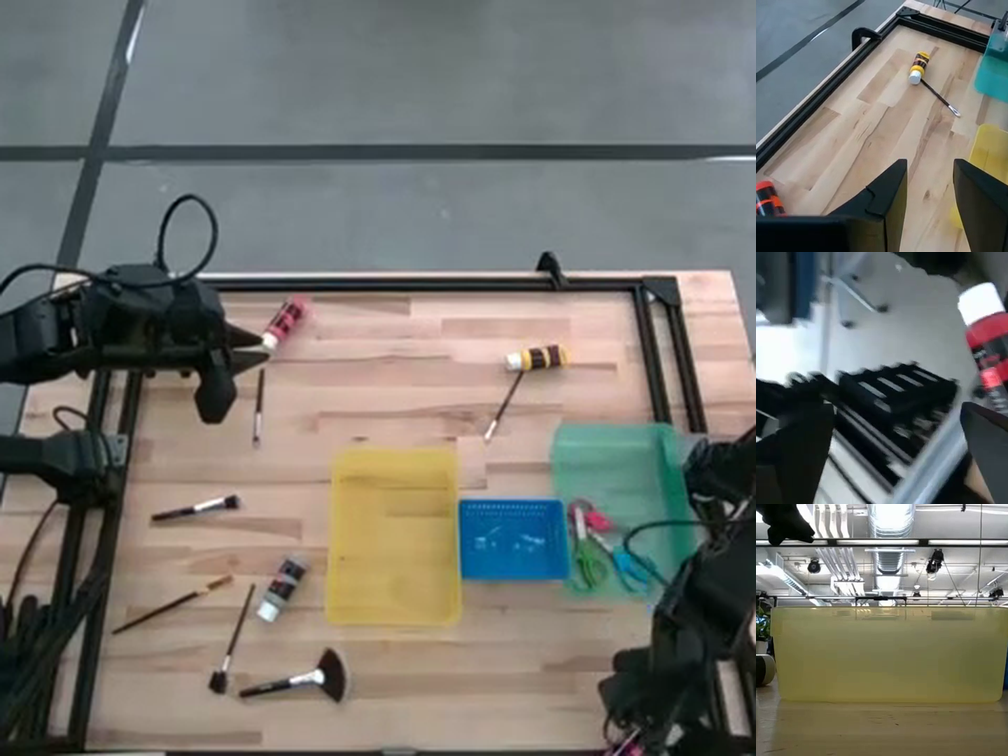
How far from the camera would you say the spot at [891, 206] is, in cm?
6.4 cm

How far from the camera would you say the yellow-and-black bottle at [920, 65] is, in cm?
54.9 cm

How far from the camera would you say the spot at [847, 19] is, in cm?
239.3 cm

